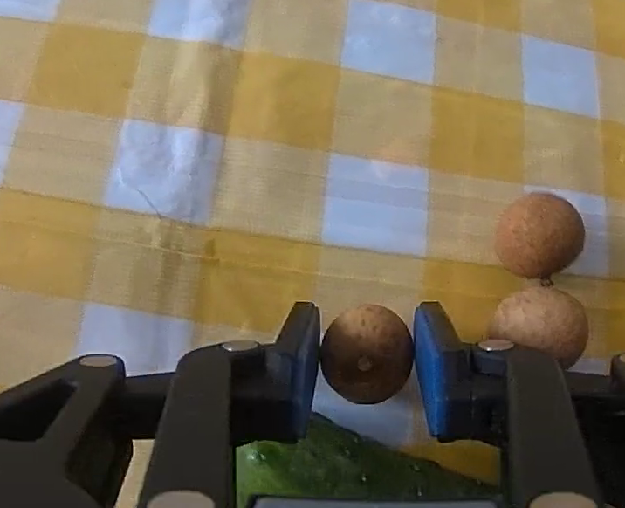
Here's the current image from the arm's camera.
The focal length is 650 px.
### Checking: how far is the green cucumber at [337, 463] from my camera right now?
14.2 cm.

### Check: the surface at [25, 207] nearer than 7.2 cm to camera? Write 1 for yes and 0 for no.
0

### Depth difference? the surface at [528, 31] vs. the surface at [257, 467].
7.1 cm.

